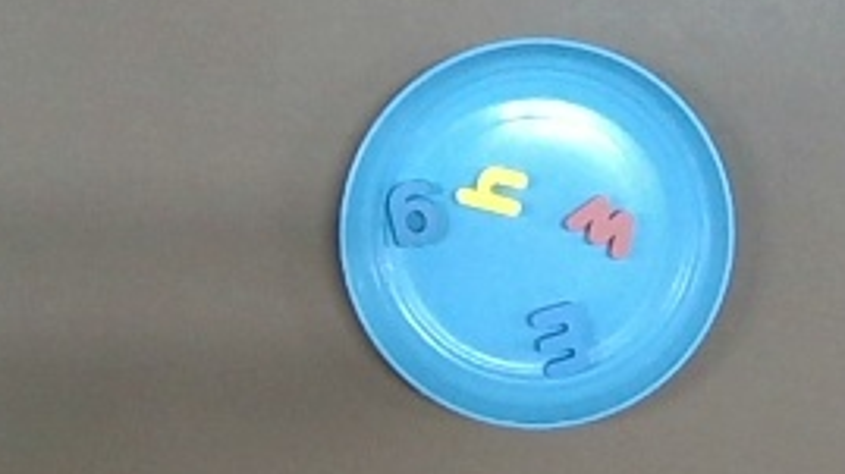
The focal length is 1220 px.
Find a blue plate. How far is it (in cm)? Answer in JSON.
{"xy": [541, 193], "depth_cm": 62.5}
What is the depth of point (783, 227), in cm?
63.1
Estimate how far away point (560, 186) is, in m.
0.625
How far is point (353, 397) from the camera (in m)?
0.635
